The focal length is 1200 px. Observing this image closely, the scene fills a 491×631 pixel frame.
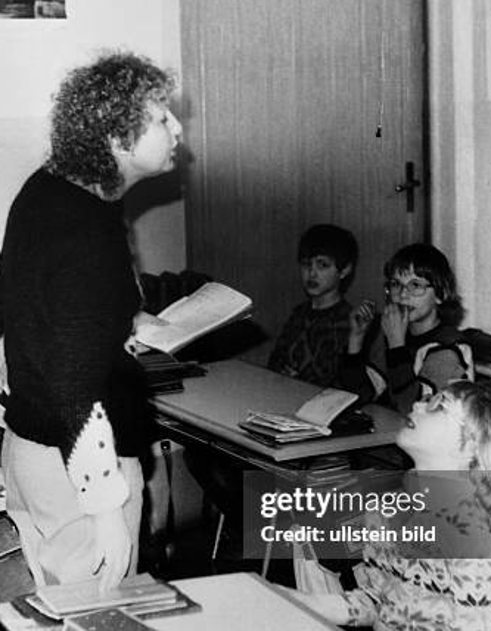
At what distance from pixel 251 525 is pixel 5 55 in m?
2.31

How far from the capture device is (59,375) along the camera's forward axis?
6.75ft

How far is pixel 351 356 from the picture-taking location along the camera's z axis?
365 cm

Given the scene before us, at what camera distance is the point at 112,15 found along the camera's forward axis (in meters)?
4.93

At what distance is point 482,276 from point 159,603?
337 cm

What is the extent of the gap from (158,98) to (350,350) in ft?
5.35

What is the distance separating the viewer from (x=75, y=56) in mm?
4896

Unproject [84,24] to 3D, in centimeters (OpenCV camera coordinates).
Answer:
(-65, -117, 490)

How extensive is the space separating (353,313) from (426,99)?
64.7 inches

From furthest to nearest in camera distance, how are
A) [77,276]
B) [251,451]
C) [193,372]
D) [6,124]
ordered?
[6,124]
[193,372]
[251,451]
[77,276]

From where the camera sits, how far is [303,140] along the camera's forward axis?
17.1 feet

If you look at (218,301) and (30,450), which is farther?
(218,301)

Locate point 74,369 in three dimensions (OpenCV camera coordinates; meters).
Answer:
(-0.29, 0.09, 2.05)

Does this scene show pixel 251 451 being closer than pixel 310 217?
Yes

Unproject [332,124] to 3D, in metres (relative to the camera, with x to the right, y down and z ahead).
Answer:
(0.37, -0.82, 5.18)

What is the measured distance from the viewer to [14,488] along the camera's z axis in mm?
2272

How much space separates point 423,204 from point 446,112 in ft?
1.27

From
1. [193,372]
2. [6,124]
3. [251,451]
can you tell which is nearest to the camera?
[251,451]

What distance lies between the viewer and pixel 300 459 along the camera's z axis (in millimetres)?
2866

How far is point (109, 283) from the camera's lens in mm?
2066

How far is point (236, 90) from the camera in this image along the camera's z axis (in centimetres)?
525

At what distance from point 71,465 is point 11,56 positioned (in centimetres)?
308

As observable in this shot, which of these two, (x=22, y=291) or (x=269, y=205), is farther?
(x=269, y=205)
